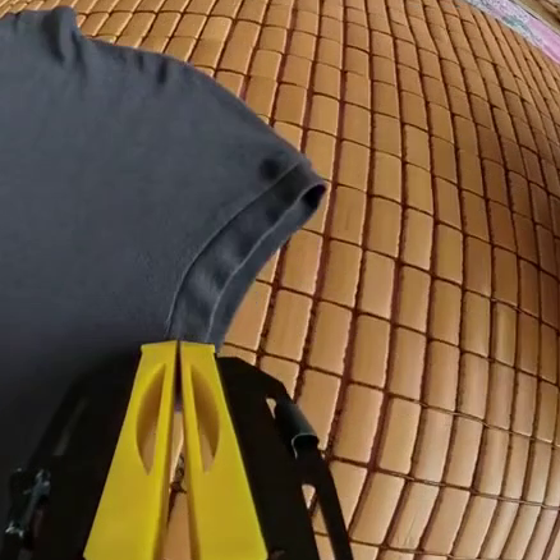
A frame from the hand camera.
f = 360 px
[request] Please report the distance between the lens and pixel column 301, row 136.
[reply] 8.7 in or so.
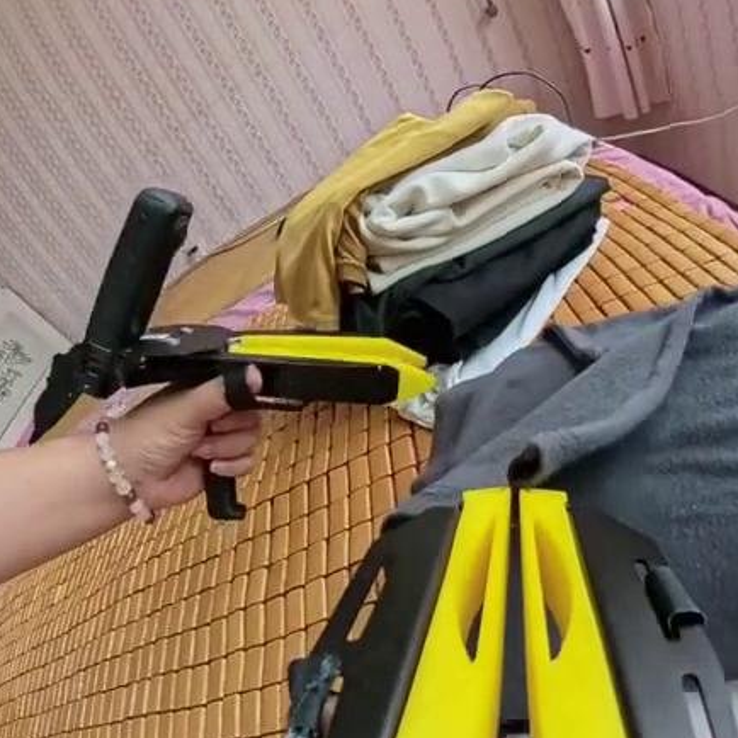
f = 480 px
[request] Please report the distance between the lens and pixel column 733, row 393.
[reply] 7.1 in or so.
